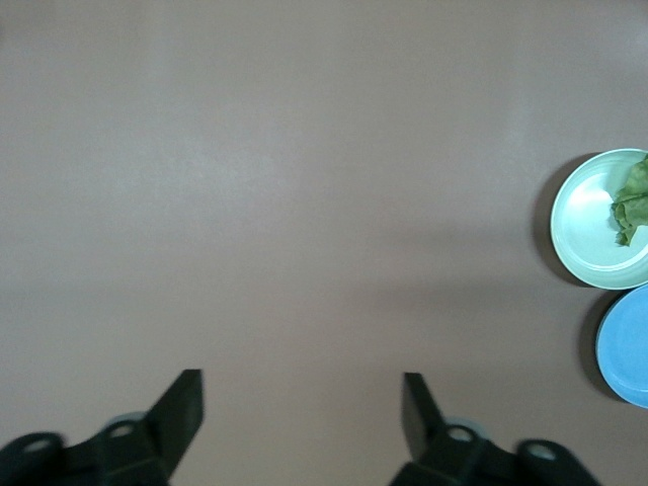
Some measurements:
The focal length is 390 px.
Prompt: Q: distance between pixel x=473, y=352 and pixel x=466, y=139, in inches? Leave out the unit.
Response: 12.6

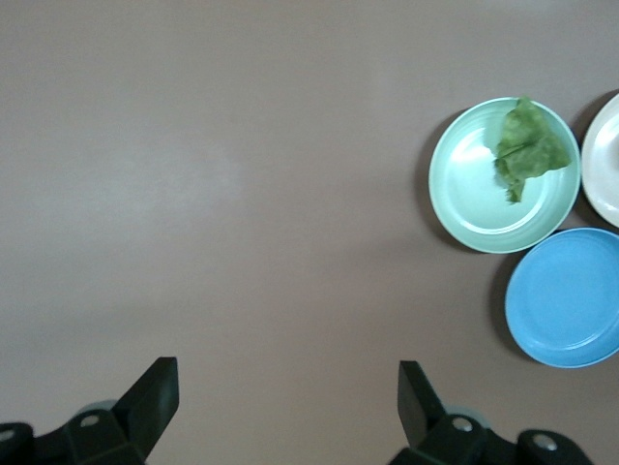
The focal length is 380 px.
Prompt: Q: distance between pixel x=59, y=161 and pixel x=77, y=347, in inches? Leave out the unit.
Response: 10.1

